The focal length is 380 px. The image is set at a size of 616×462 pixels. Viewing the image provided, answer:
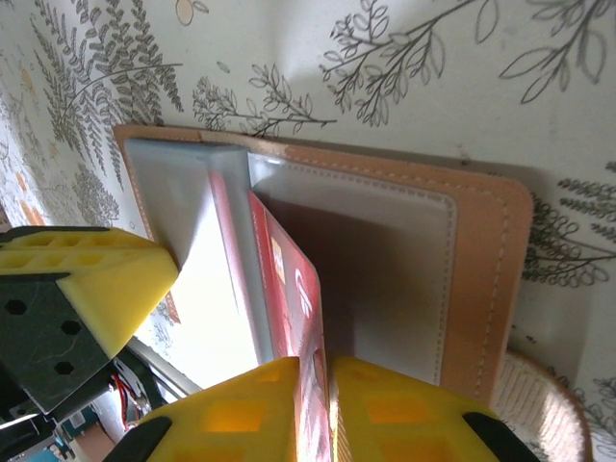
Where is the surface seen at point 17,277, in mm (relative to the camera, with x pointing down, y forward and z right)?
(15, 122, -96)

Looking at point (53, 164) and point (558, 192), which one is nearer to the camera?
point (558, 192)

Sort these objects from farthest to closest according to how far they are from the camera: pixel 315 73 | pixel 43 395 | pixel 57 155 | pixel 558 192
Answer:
1. pixel 57 155
2. pixel 43 395
3. pixel 315 73
4. pixel 558 192

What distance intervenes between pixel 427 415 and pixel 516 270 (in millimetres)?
33

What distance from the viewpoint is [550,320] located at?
7.7 cm

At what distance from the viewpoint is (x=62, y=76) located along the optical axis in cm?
19.1

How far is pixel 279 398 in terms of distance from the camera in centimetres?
6.9

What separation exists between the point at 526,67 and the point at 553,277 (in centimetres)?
4.0

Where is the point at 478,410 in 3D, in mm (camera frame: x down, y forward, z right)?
(31, 63, 29)

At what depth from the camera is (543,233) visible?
71 millimetres

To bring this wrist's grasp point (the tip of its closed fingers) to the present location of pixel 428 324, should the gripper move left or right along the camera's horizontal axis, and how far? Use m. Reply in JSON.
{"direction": "right", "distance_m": 0.028}

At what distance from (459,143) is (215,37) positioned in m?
0.076

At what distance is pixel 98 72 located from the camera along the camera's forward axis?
0.535ft

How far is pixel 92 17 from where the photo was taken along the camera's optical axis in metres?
0.148

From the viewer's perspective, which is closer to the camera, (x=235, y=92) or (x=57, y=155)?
(x=235, y=92)

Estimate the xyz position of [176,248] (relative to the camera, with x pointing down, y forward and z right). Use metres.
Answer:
(0.007, 0.152, -0.054)

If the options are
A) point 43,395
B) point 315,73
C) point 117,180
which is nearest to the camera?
point 315,73

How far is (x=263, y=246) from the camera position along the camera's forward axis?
0.122m

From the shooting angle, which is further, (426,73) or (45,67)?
(45,67)

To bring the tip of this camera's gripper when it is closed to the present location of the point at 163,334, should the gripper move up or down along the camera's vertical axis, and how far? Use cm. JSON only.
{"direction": "down", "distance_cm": 3.4}

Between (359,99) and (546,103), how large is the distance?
37mm

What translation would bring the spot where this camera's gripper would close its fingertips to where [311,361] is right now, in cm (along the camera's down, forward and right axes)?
(-0.2, 0.3, -0.1)

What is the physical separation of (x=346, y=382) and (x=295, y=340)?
0.048 meters

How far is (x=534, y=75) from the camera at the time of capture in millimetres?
62

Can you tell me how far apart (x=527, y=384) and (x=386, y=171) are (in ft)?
0.192

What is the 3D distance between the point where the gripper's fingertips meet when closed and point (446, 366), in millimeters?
33

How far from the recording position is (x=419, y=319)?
3.71 inches
